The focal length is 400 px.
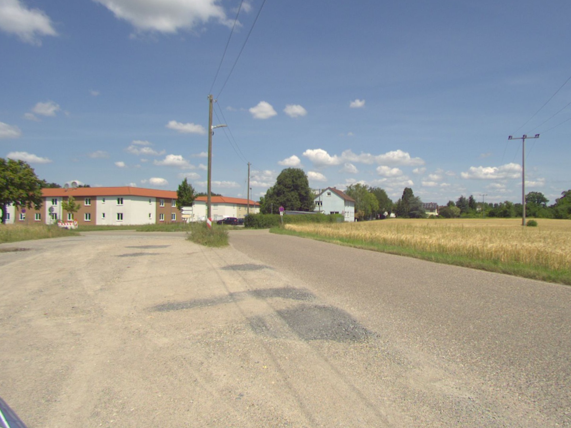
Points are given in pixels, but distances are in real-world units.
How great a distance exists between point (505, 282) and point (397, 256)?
5783mm

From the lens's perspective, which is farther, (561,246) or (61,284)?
(561,246)

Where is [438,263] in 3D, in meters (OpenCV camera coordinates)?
(4.29, 1.36, 10.89)

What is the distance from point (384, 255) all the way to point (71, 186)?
81404 millimetres

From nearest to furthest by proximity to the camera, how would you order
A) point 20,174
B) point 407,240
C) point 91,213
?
point 407,240 → point 20,174 → point 91,213

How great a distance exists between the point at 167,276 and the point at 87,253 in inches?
360

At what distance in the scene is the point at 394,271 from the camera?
9480mm

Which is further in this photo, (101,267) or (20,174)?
(20,174)

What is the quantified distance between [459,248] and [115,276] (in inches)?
412

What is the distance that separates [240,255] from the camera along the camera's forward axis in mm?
15192

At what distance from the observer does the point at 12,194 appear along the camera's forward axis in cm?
5462

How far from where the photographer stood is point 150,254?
1628cm

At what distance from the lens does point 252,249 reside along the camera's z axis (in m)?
17.1

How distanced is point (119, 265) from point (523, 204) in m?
55.8

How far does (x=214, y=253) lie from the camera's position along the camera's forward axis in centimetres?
1623

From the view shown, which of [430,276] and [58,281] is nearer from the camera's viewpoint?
[430,276]

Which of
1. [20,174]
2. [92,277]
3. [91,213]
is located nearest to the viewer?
[92,277]

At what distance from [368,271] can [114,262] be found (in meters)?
8.72

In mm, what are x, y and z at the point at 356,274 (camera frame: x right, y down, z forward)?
(1698, 1391, 9353)

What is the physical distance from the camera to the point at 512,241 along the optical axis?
39.9 feet

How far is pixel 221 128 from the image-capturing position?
2375 centimetres

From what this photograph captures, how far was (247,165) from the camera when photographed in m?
57.2

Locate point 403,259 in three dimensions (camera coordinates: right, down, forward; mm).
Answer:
(3693, 1375, 12126)
